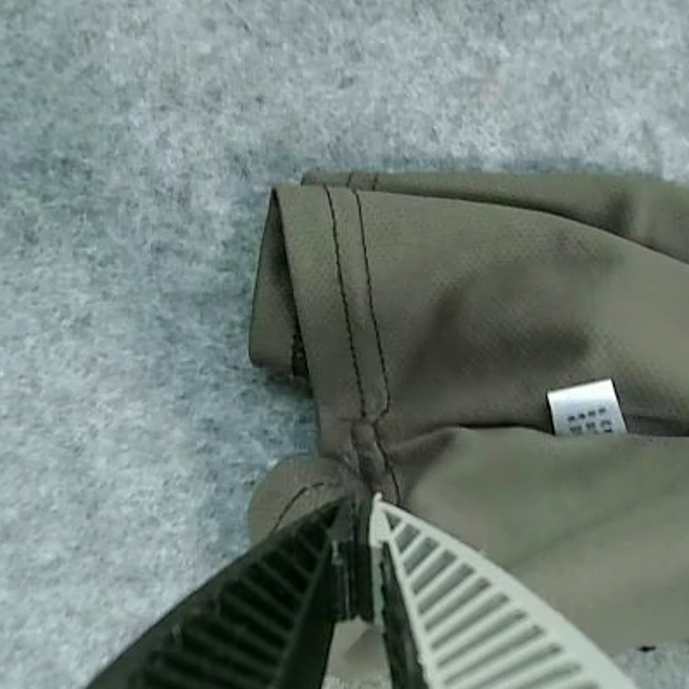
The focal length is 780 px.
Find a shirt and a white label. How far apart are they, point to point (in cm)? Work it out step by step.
Shirt: pixel (577, 334), depth ≈ 19.8 cm
White label: pixel (589, 408), depth ≈ 20.3 cm
Difference across the image ≈ 1.9 cm
Depth difference = 20.3 - 19.8 = 0.5 cm
Total distance = sqrt(difference across the image^2 + depth difference^2) = sqrt(1.9^2 + 0.5^2) = 2.0 cm
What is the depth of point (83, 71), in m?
0.191
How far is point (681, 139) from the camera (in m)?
0.204
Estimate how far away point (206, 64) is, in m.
0.193
